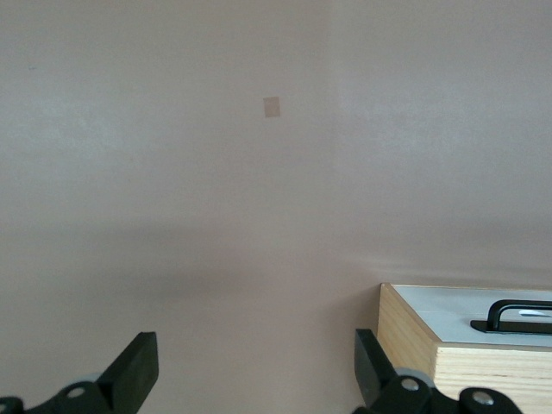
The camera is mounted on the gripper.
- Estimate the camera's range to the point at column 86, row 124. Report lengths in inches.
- It's about 20.5 inches away.
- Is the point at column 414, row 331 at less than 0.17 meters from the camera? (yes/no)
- no
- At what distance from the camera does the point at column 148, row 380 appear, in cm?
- Maybe 14.1 centimeters.
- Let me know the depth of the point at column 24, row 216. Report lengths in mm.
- Looks like 540 millimeters.
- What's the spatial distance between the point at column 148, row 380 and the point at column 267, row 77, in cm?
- It comes to 46.0 centimeters.
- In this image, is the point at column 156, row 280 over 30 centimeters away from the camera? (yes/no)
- yes
